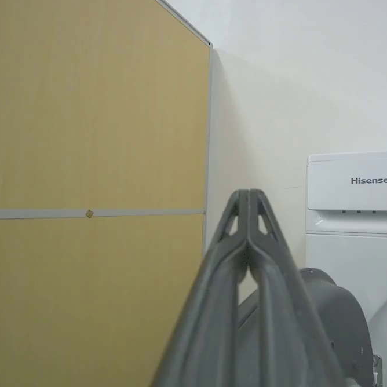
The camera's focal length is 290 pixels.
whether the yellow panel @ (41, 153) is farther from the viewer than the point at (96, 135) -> no
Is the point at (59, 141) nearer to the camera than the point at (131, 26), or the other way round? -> the point at (59, 141)
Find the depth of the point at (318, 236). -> 42.9cm
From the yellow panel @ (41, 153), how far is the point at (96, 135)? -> 12.9cm
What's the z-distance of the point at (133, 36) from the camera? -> 76.0cm
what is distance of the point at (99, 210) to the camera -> 71.3cm
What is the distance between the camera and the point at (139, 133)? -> 80.0cm
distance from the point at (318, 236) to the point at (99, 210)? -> 50.0cm
